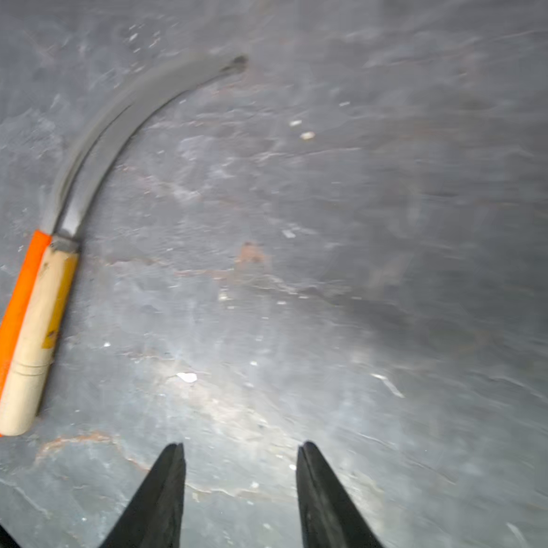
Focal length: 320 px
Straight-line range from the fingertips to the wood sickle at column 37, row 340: 18.4 cm.
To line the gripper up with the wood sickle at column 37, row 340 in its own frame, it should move 14.0 cm left and 4.2 cm down.
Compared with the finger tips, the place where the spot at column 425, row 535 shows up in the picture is lower.
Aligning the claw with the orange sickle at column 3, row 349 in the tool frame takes 17.2 cm left and 5.5 cm down.
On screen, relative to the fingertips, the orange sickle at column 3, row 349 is higher.
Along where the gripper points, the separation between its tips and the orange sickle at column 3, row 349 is 11.8 cm.
